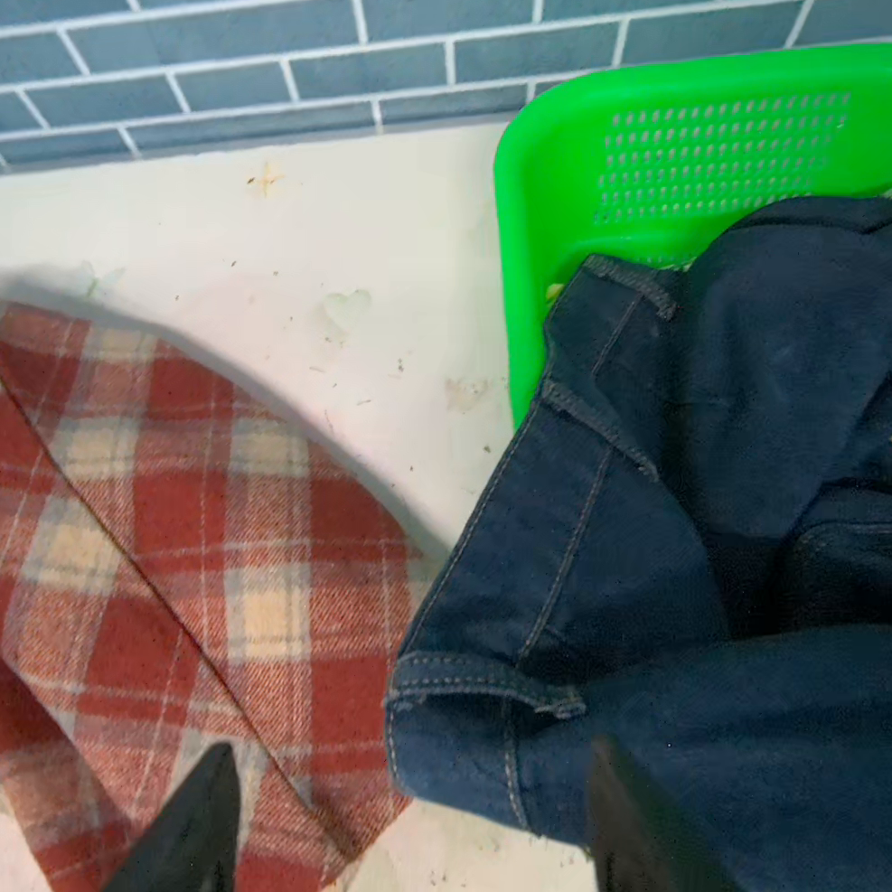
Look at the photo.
forward distance from fingertips along the gripper's pointing direction to the denim skirt at (742, 556) = 15.0cm
the green basket at (742, 77) forward distance from tips along the gripper's pointing direction = 31.8cm
wrist image vertical delta from the gripper axis to the green basket at (742, 77) = 9.1cm up
